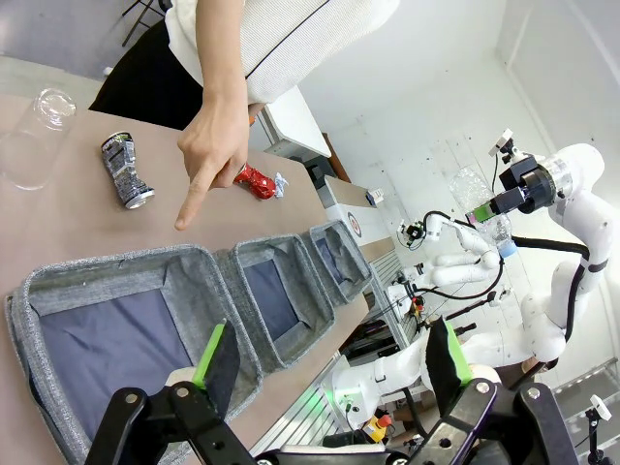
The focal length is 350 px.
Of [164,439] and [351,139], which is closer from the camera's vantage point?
[164,439]

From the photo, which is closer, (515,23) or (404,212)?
(515,23)

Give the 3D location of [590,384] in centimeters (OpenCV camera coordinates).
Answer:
(287.6, 152.0, 261.3)

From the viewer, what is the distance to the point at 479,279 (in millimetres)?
2089

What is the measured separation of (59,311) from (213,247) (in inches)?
13.32

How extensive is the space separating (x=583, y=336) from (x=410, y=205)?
2426 mm

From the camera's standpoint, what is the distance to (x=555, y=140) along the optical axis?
287.3 cm

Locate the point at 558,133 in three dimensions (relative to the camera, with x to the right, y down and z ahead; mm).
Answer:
(2402, -1038, 2769)

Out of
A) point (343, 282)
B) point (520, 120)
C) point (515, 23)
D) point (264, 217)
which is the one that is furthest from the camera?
point (520, 120)

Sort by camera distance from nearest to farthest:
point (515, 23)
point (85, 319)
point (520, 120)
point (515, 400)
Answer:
point (515, 400)
point (85, 319)
point (515, 23)
point (520, 120)

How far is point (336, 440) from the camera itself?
0.864 metres

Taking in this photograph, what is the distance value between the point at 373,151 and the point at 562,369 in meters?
3.217

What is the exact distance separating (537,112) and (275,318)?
11.902 ft

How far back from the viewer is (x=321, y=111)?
3239 millimetres

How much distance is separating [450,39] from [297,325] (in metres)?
3.040

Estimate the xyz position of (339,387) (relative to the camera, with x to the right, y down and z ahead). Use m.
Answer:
(0.077, 0.461, 1.024)

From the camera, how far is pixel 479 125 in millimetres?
3309

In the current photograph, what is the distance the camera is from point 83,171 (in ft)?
1.386

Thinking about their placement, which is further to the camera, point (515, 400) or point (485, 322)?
point (485, 322)

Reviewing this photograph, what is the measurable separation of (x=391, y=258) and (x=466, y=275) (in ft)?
2.458

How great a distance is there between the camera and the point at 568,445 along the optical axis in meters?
0.063

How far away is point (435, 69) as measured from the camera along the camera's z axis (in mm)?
3158

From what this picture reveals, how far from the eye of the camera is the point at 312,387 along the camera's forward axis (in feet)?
3.151
